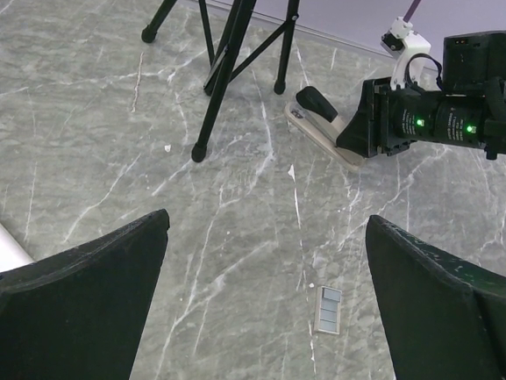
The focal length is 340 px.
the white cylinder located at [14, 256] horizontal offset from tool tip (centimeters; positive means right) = -23.8
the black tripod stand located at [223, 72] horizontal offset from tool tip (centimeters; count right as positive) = -5.7
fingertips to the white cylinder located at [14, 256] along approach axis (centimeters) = 5.9
